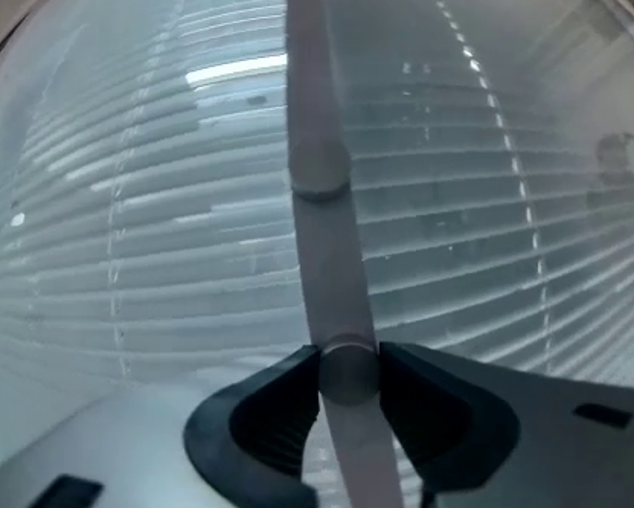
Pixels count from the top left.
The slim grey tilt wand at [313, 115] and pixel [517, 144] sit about 7.4 in from each other.
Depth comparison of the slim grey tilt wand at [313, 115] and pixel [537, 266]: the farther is pixel [537, 266].
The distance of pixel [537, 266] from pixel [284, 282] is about 8.0 in.
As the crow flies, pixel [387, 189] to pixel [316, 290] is 3.5 in.
